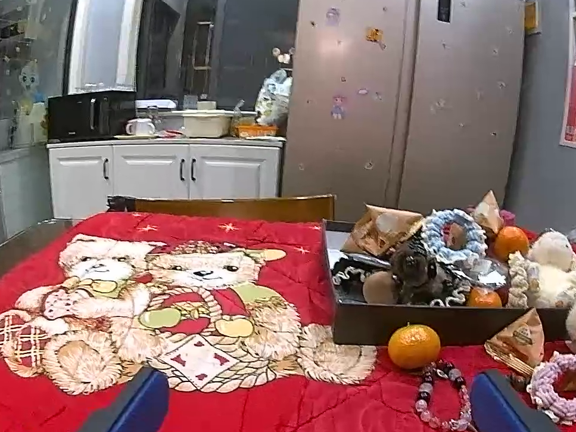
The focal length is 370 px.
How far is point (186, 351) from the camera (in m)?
0.263
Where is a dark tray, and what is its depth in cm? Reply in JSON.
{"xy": [357, 321], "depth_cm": 28.9}
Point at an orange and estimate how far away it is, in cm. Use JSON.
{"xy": [413, 345], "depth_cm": 26.2}
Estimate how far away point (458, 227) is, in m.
0.357
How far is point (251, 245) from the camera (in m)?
0.484
